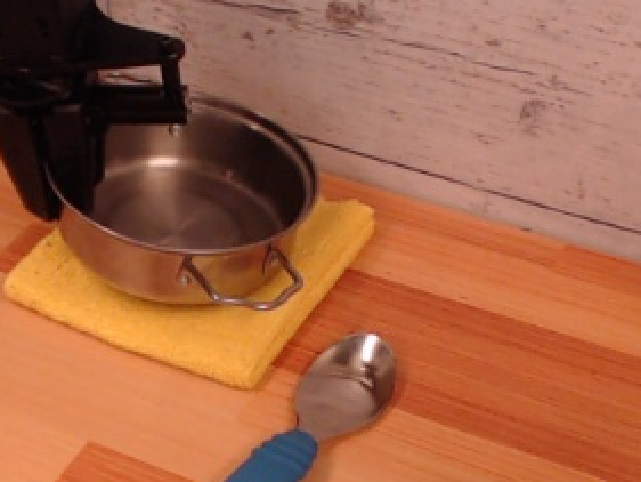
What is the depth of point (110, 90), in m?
0.488
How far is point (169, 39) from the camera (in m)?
0.474
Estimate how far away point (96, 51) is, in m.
0.472
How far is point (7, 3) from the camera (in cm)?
45.5
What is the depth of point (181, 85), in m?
0.487
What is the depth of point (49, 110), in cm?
49.0
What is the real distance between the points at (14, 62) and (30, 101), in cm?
2.0
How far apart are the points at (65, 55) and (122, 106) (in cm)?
2.8
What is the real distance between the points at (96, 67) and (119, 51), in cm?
1.0
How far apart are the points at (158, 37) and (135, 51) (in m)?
0.011
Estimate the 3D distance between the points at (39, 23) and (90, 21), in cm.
3.2
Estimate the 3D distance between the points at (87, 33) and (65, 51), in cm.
1.9
